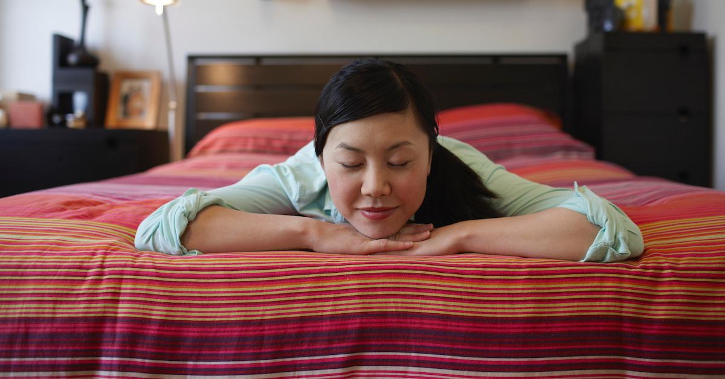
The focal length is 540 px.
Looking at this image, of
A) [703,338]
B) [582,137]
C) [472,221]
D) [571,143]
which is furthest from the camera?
[582,137]

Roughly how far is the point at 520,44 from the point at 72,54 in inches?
97.9

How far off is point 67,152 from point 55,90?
50 cm

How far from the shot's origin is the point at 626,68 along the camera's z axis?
266 centimetres

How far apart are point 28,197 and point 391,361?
1.07m

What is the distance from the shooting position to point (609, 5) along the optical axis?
9.12ft

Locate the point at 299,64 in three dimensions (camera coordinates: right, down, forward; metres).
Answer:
(-0.35, -0.70, 3.06)

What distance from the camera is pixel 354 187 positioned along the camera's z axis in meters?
0.93

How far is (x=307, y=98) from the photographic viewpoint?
3.03 meters

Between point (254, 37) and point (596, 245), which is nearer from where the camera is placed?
point (596, 245)

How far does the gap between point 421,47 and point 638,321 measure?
2478mm

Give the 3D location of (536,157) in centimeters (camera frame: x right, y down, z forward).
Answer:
(75, -14, 234)

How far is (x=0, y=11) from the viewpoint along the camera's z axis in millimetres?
3191

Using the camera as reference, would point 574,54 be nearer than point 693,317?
No

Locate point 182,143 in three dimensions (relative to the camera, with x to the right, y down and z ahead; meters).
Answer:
(-1.06, -0.27, 3.20)

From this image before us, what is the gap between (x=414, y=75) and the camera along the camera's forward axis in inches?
39.9

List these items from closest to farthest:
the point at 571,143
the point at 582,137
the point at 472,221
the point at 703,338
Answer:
1. the point at 703,338
2. the point at 472,221
3. the point at 571,143
4. the point at 582,137

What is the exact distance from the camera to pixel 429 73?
300 cm

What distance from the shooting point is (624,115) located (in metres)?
2.68

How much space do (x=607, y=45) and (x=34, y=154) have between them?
9.44 ft

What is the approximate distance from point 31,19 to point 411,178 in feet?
10.5

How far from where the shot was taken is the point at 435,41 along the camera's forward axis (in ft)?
10.2
